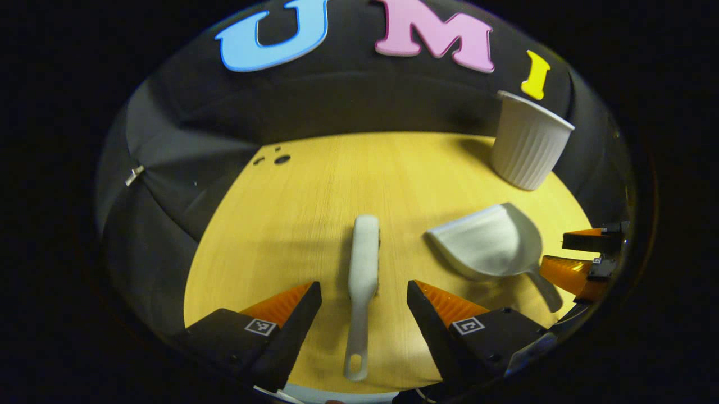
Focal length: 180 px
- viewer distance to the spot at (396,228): 299 mm.
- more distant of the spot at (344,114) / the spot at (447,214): The spot at (344,114).
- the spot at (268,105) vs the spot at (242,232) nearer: The spot at (242,232).
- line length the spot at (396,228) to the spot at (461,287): 158 mm.
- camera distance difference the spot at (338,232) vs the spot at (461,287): 92 mm.
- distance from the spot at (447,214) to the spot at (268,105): 562 mm.
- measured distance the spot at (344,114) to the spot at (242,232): 449 mm.
